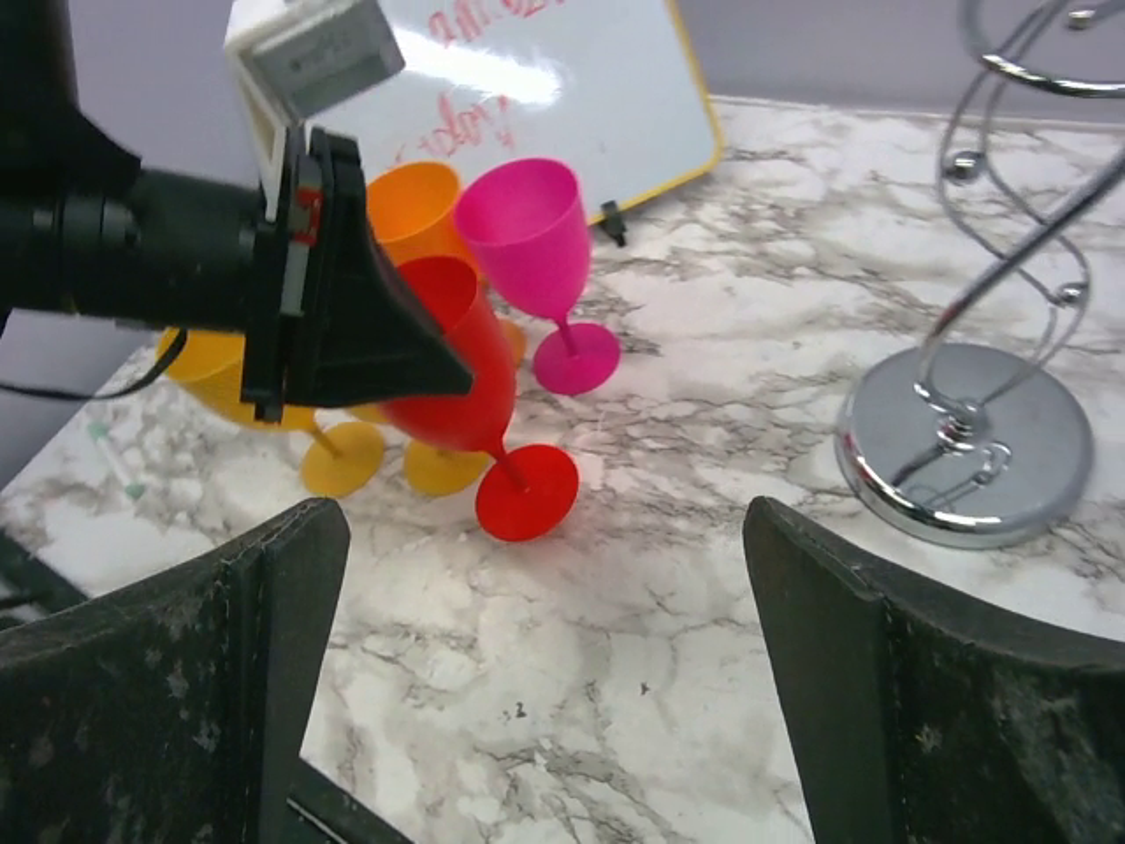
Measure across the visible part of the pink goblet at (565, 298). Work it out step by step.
Real size ≈ 18.3 cm
Endpoints: (499, 166), (606, 380)
Apparent size = √((606 − 499)² + (380 − 166)²) = 239 px
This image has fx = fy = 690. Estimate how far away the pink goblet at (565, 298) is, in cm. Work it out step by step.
Depth = focal length × real size / apparent size = 690 × 18.3 / 239 = 52.8 cm
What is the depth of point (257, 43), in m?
0.19
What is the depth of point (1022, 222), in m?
0.54
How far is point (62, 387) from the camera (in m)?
0.73
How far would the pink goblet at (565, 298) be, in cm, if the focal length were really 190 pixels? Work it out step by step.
Depth = focal length × real size / apparent size = 190 × 18.3 / 239 = 14.5 cm
